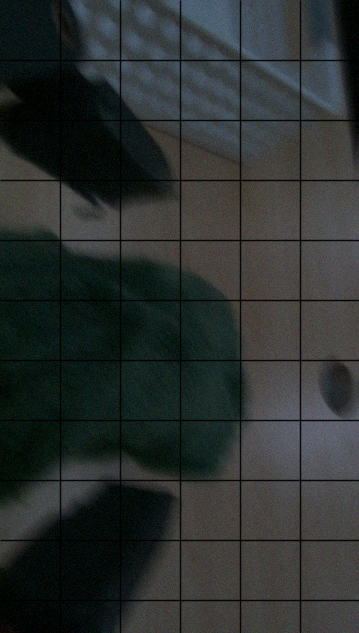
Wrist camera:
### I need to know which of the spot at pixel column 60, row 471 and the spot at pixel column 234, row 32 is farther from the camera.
spot at pixel column 234, row 32

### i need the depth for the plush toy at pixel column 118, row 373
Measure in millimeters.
102

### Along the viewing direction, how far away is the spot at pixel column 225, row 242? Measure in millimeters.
258

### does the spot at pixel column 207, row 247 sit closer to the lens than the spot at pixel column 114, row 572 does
no

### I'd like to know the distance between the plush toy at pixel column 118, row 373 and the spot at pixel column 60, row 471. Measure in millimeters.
99

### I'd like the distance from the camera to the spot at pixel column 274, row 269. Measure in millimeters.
282

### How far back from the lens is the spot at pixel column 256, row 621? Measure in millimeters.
208

